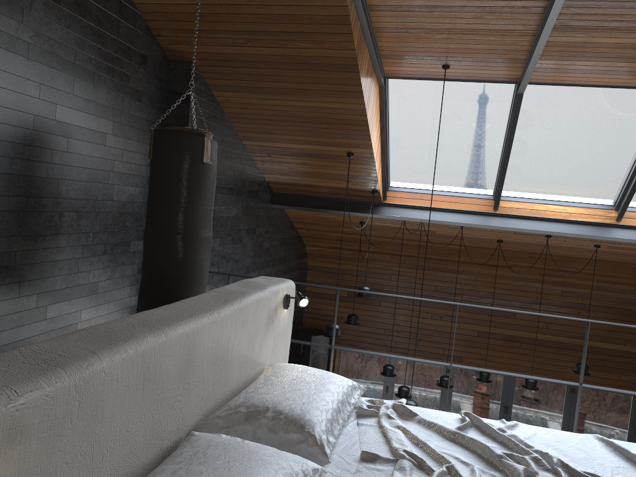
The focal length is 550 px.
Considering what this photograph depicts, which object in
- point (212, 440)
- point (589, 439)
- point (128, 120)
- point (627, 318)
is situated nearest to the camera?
point (212, 440)

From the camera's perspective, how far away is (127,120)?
4.04 m

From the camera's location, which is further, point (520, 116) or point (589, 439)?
point (520, 116)

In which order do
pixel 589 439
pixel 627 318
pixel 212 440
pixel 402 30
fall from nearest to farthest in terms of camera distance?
pixel 212 440 < pixel 589 439 < pixel 402 30 < pixel 627 318

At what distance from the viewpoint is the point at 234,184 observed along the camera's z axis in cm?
567

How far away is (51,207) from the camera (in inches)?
131

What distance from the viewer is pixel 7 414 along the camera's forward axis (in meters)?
1.10

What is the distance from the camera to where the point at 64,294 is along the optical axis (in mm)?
3534

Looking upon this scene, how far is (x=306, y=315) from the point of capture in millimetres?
9204

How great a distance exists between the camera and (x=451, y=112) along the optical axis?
5.72 m

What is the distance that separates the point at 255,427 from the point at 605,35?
12.5 feet

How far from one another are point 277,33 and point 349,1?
0.62 meters

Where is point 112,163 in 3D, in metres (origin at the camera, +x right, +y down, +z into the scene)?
(-1.46, -0.52, 3.91)

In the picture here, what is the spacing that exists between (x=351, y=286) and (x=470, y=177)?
327cm

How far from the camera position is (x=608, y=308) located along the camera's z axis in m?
8.15

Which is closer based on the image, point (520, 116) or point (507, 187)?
point (520, 116)

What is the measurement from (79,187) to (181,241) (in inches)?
31.1

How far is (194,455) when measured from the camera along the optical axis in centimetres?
159

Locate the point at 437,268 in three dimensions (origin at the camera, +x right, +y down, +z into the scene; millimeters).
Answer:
(1855, 485, 8546)

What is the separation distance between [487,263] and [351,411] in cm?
618

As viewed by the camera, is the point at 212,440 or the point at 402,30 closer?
the point at 212,440

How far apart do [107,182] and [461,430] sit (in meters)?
2.85

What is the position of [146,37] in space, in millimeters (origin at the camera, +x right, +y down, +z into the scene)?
(-1301, -1513, 4172)
